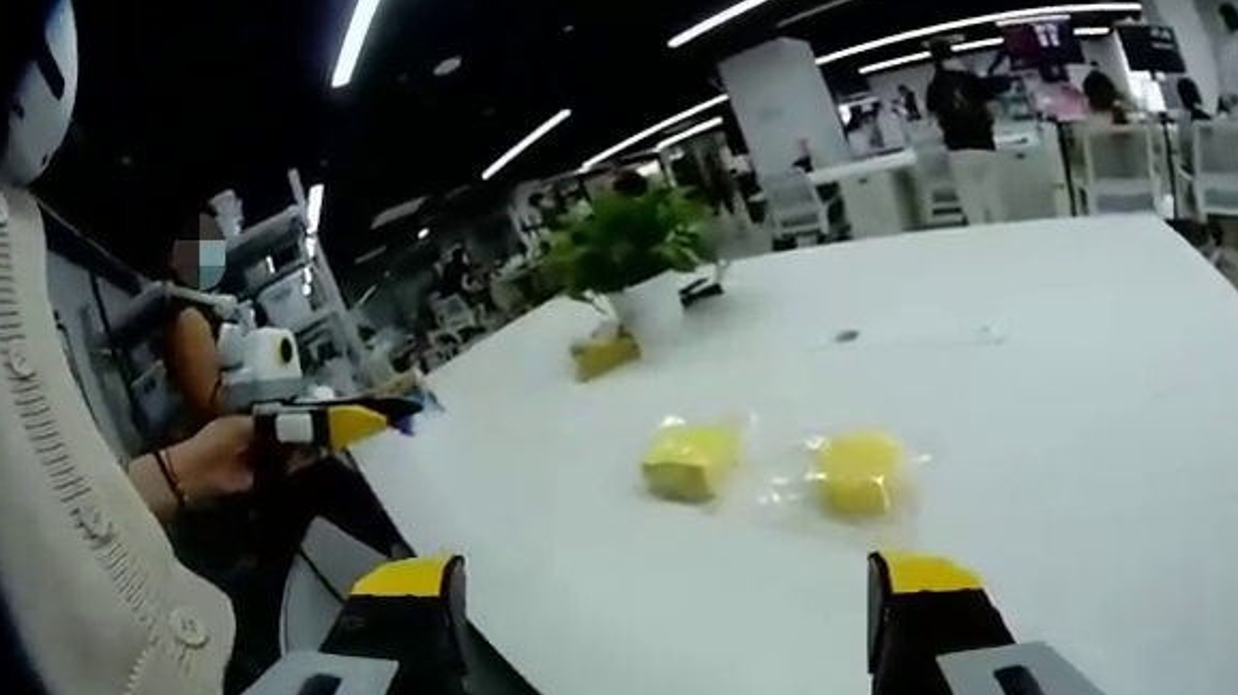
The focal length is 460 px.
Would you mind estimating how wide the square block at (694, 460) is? About 3.9 inches
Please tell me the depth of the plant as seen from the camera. About 33.7 inches
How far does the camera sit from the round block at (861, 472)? About 13.1 inches
